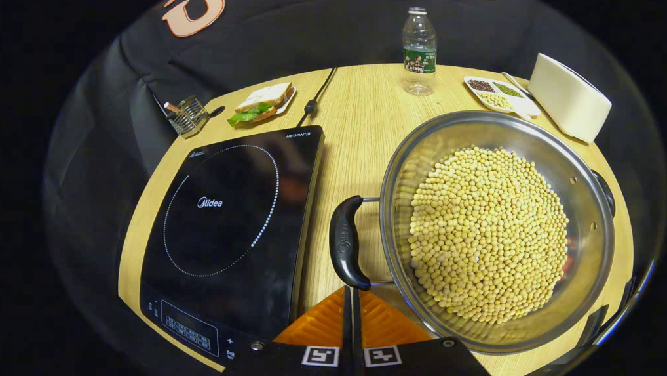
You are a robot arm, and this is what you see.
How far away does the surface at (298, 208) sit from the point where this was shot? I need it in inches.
approx. 7.6 in

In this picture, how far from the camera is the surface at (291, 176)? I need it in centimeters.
approx. 21.6 cm

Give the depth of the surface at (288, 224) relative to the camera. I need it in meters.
approx. 0.184 m

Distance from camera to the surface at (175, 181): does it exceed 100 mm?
yep

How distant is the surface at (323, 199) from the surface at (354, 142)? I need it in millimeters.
approx. 111 mm

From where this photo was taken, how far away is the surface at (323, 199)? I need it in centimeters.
approx. 24.8 cm

